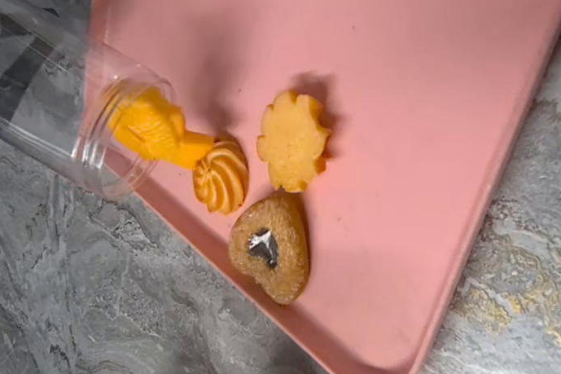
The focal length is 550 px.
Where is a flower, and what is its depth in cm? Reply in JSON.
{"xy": [292, 140], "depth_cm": 25.5}
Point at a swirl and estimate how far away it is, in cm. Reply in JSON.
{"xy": [219, 177], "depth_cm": 29.7}
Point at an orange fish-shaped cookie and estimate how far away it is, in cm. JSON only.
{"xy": [154, 124], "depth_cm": 27.5}
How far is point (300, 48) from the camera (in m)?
0.265
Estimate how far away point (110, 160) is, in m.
0.276
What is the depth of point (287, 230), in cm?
27.1
